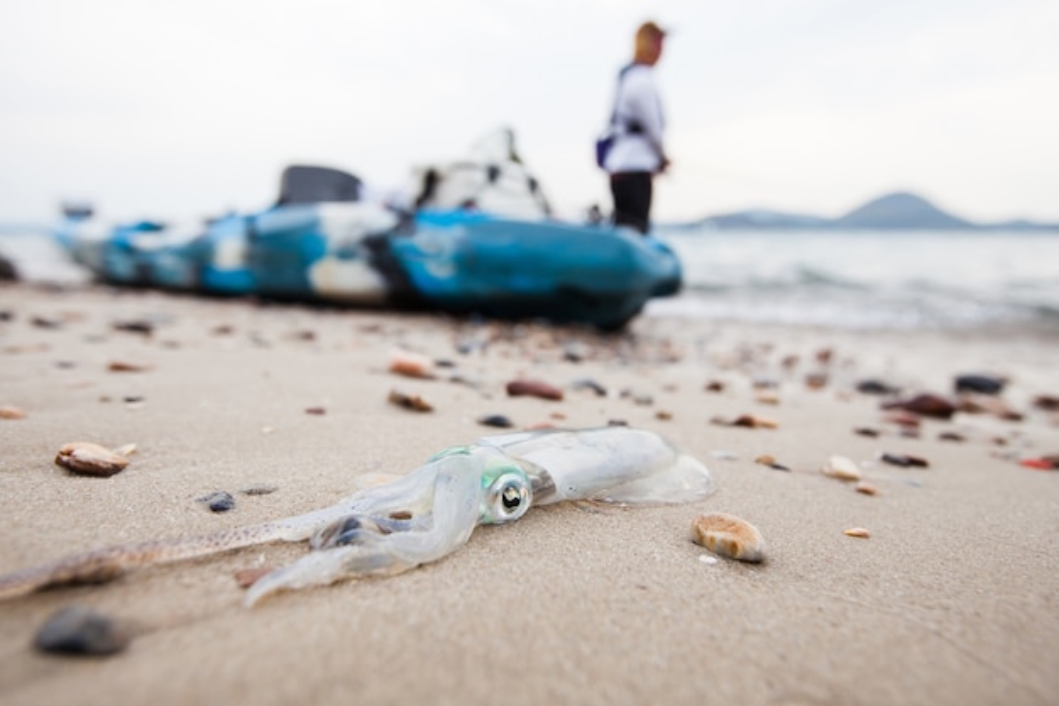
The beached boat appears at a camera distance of 3.81 m.
